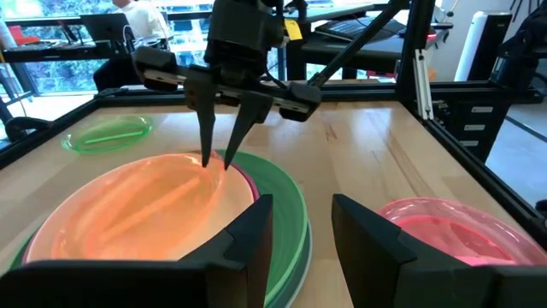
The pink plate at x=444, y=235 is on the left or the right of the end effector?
Right.

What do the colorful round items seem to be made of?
They seem to be made of plastic.

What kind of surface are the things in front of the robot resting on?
They are resting on a light wooden tabletop.

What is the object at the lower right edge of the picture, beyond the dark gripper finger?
It is a translucent pink plate.

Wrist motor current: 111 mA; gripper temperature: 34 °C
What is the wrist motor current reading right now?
111 mA

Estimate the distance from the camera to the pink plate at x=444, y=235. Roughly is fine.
11 inches.

